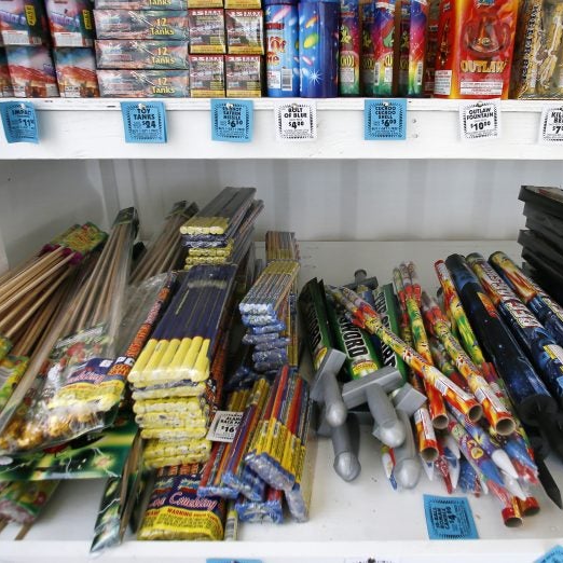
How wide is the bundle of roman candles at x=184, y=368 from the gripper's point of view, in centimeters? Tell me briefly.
The real width of the bundle of roman candles at x=184, y=368 is roughly 11.8 centimeters.
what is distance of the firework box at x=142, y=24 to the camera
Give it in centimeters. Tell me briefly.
The distance from the camera to the firework box at x=142, y=24 is 77.6 centimeters.
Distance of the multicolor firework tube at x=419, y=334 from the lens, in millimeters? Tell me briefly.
From the viewpoint of this photo, the multicolor firework tube at x=419, y=334 is 965 millimeters away.
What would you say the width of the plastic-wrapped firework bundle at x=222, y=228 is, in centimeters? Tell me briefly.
The real-world width of the plastic-wrapped firework bundle at x=222, y=228 is close to 11.5 centimeters.
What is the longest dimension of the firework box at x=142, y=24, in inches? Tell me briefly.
A ruler laid along the firework box at x=142, y=24 would read about 5.2 inches.
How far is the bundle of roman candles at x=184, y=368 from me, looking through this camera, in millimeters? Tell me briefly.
The bundle of roman candles at x=184, y=368 has a depth from the camera of 725 millimeters.
